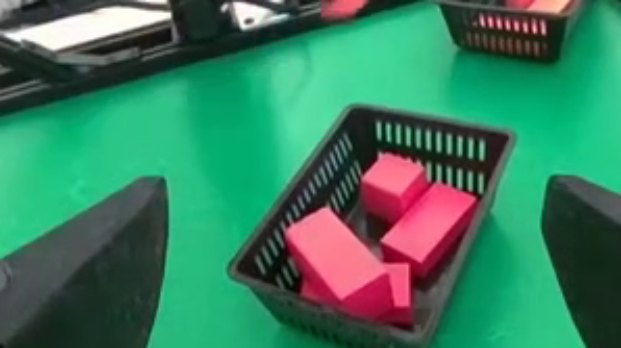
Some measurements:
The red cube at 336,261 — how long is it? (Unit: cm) The longest visible dimension of the red cube at 336,261 is 6.6 cm.
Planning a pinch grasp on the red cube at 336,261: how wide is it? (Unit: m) The breadth of the red cube at 336,261 is about 0.029 m.
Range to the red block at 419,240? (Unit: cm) From where the picture was taken, the red block at 419,240 is about 38.8 cm away.
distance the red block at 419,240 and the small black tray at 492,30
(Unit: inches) The small black tray at 492,30 lies at a distance from the red block at 419,240 of about 8.4 in.
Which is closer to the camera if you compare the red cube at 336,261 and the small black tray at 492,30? Of the small black tray at 492,30 and the red cube at 336,261, the one nearer the lens is the red cube.
